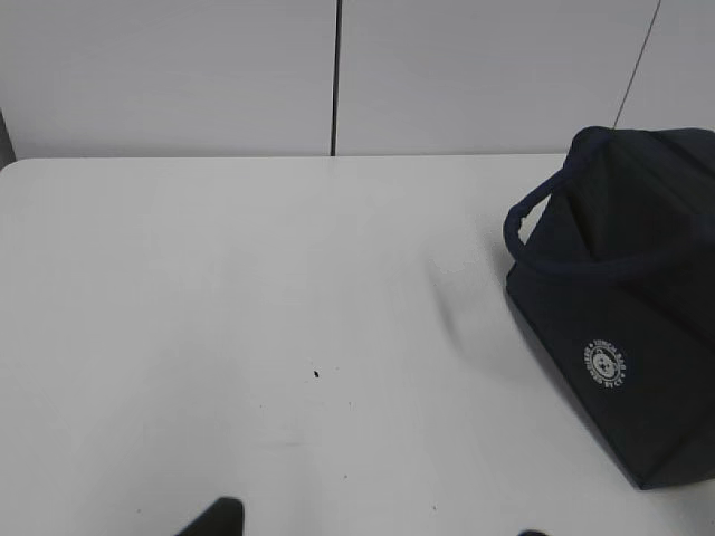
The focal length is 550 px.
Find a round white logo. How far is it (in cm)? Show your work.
Pixel: (603, 364)
Opposite edges: (588, 343), (621, 384)
Size in the image = √((621 - 588)² + (384 - 343)²) = 53 px
Real size ≈ 3.4 cm
Depth = focal length · real size / size in the image = 550 · 3.4 / 53 = 35.3 cm
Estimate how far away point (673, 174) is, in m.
0.328
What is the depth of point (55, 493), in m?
0.344
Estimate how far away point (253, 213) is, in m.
0.563
